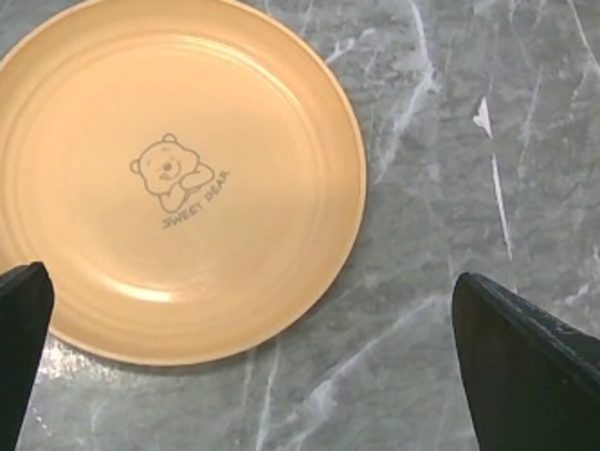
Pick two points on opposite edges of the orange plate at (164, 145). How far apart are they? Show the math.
Real span ≈ 19.8 cm
Edges: (26, 38), (305, 310)
Span in pixels = √((305 - 26)² + (310 - 38)²) = 390 px
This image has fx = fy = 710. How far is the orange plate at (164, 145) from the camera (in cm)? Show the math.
Distance = focal length × real span / span in pixels = 710 × 19.8 / 390 = 36.0 cm
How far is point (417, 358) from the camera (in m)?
0.368
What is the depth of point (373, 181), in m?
0.395
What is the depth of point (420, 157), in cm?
40.4
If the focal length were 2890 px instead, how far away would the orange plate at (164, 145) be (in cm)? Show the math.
Distance = focal length × real span / span in pixels = 2890 × 19.8 / 390 = 146.7 cm
